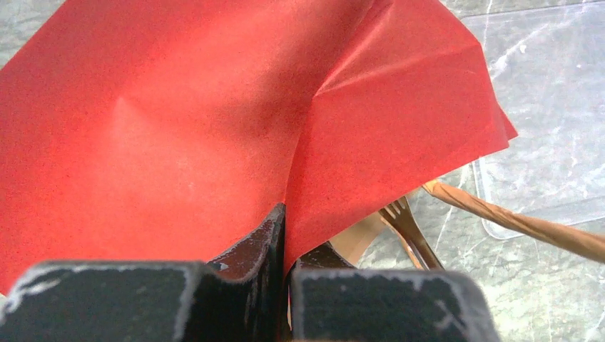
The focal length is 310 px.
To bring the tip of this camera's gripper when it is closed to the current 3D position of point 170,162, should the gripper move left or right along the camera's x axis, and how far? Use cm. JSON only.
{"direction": "left", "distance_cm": 7.6}

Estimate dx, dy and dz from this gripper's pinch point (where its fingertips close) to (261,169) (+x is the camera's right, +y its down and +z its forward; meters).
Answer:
(-0.019, -0.020, 0.040)

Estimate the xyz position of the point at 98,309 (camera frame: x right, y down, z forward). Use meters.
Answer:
(-0.021, 0.014, 0.031)

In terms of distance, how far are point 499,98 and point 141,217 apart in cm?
38.1

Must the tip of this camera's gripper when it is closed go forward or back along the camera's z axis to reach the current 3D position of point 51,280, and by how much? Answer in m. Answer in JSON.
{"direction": "back", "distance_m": 0.116}

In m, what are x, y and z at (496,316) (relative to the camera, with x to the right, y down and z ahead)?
(0.221, 0.163, 0.344)

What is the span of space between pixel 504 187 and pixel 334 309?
0.392 m

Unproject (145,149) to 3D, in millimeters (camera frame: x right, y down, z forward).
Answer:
(-99, -15, 194)

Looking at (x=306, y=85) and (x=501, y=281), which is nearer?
(x=306, y=85)

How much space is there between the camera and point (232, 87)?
190 millimetres

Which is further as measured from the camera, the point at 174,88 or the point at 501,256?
the point at 501,256

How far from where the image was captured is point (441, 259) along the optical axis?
0.337m

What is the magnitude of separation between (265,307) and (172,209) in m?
0.143

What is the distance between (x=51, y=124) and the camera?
0.624 feet

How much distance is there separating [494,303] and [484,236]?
78 mm

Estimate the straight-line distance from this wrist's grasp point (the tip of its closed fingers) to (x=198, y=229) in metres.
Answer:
0.072

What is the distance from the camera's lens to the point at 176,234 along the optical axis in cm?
19.0

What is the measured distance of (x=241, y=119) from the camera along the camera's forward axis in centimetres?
19.1

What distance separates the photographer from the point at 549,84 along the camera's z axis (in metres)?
0.360

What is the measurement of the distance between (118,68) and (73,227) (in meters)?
0.104

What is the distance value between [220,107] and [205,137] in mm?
21

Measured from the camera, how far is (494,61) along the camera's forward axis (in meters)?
0.351

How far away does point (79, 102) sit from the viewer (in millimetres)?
192

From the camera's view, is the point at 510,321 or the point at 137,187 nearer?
the point at 137,187

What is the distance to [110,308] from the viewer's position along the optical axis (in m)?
0.031
